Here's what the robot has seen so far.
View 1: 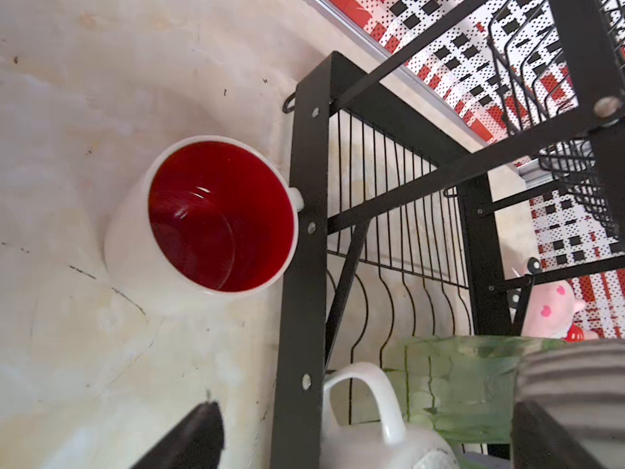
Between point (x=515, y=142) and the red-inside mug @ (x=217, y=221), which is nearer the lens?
Point (x=515, y=142).
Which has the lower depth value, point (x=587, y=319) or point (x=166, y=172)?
Point (x=166, y=172).
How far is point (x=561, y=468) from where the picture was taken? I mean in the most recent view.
6.7 cm.
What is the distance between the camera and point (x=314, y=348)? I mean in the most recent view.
23.0 cm.
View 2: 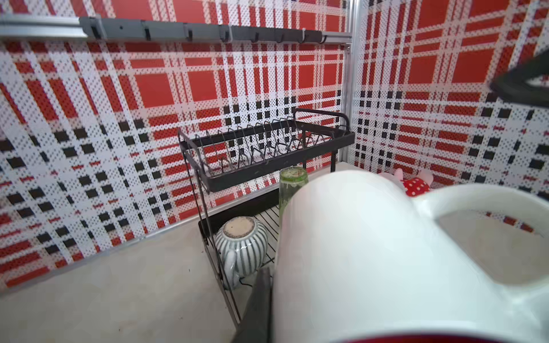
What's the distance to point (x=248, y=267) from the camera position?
34.1 cm.
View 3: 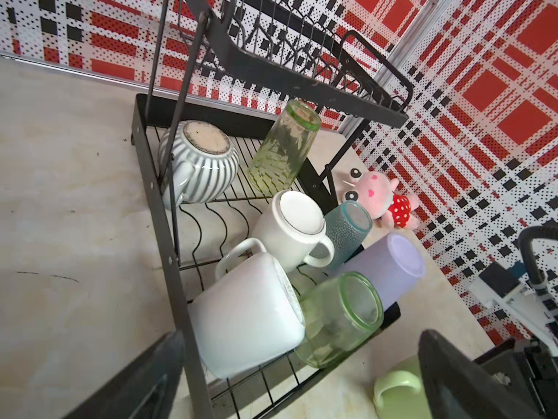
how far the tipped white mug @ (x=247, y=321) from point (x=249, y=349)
2.4 cm.
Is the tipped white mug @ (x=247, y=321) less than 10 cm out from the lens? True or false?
False.
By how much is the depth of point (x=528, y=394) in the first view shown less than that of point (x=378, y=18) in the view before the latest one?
51.5 cm.
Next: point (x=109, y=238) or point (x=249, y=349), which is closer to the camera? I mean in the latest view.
Point (x=249, y=349).
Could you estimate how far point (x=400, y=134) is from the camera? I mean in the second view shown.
67.9 cm.
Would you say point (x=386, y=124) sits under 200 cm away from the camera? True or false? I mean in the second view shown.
True.
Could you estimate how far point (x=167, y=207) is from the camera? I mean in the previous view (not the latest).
58.2 cm.
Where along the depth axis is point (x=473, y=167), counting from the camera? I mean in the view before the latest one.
53.9 cm.
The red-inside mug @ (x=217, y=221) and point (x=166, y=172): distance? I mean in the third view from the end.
6.4 cm.
